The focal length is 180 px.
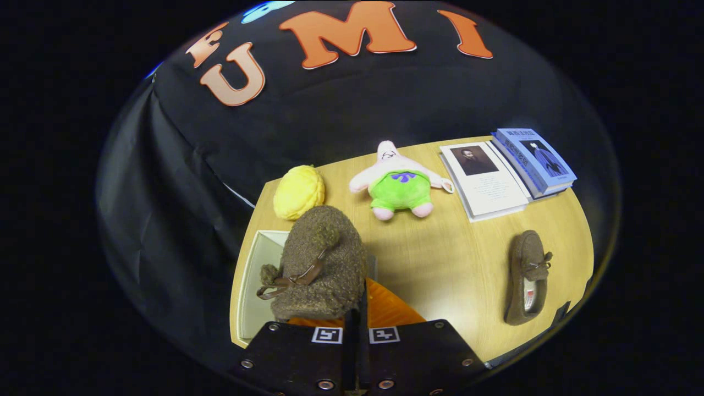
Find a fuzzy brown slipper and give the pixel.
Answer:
(322, 264)

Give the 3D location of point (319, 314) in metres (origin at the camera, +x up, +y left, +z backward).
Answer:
(-0.073, 0.022, -0.085)

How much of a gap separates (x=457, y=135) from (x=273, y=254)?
769 millimetres

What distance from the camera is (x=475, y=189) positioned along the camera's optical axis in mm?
371

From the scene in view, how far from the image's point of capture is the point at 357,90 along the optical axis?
481 mm

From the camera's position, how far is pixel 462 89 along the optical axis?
1.357 feet

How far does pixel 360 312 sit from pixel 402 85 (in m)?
0.649

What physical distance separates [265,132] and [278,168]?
22.6 cm

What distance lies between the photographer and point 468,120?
0.523 m

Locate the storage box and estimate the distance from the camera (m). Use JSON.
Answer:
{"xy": [253, 275], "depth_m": 0.264}

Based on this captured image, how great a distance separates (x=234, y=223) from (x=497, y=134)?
4.198 ft

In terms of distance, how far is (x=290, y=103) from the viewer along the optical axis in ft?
1.716

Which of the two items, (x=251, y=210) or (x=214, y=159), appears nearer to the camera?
(x=214, y=159)

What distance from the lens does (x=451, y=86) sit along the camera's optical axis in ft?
1.365

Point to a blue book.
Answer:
[536,159]

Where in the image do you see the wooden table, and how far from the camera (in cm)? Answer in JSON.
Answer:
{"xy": [451, 253], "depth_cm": 33.9}

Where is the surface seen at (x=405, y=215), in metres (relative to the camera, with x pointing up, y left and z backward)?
(-0.030, -0.118, -0.434)

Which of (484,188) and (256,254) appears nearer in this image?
(256,254)

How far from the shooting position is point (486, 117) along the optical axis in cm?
49.0

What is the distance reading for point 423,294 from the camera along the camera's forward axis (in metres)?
0.305

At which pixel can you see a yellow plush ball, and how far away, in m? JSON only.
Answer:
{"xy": [298, 191], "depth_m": 0.450}

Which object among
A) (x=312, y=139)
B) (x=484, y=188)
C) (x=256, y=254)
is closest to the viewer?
(x=256, y=254)
